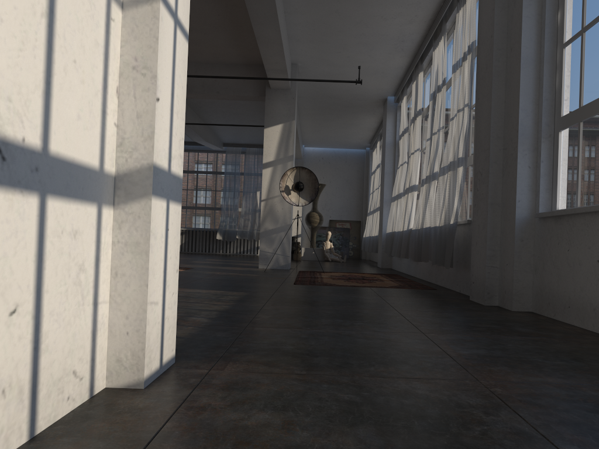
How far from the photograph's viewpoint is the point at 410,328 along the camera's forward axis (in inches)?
133

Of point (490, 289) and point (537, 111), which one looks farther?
point (490, 289)

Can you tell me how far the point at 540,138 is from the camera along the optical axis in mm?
4523

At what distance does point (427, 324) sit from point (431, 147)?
15.3 ft

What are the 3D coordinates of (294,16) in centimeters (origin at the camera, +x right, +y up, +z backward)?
(-41, 334, -789)

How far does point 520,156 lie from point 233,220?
47.9 ft

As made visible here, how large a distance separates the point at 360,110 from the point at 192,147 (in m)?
7.96

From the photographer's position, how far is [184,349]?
2.49 m

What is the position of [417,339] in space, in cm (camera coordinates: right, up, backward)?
(56, -60, -300)

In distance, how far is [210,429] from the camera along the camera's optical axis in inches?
57.7

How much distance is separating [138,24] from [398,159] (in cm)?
1048

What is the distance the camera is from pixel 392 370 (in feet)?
7.31

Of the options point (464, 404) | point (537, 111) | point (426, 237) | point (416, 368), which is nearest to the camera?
point (464, 404)

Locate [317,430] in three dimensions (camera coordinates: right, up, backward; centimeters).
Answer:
(-1, -56, -149)

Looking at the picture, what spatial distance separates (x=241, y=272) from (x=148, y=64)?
22.6 feet

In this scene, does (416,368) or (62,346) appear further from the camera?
(416,368)

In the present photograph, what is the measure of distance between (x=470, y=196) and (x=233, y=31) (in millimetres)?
4897

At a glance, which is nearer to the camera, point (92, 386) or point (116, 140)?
point (92, 386)

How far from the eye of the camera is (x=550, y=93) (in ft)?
14.8

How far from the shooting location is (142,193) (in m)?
1.84

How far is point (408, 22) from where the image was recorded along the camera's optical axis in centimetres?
795

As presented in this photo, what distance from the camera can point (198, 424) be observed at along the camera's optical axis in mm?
1505

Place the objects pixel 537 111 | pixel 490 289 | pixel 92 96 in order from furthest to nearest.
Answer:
pixel 490 289, pixel 537 111, pixel 92 96
